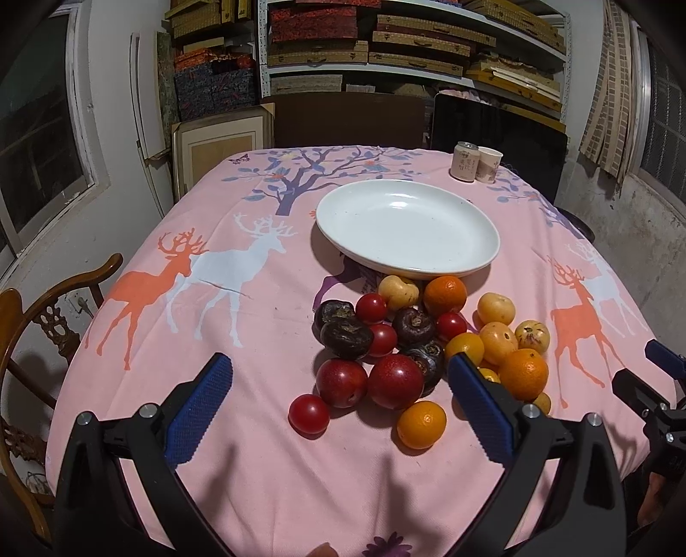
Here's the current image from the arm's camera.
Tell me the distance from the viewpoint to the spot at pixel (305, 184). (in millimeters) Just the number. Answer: 495
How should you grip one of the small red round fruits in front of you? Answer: Gently, to avoid crushing it.
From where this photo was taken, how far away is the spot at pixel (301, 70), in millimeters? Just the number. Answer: 1062
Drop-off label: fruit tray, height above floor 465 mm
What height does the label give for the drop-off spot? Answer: 465 mm
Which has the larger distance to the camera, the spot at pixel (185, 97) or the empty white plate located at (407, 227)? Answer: spot at pixel (185, 97)
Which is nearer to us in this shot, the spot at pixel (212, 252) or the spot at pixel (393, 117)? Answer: spot at pixel (212, 252)
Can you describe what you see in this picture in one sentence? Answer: A pile of assorted red, orange, yellow and dark fruit sits beside an empty white plate on a pink tablecloth patterned with deer and trees, with shelves of boxes behind.
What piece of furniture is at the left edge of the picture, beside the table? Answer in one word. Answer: Chair
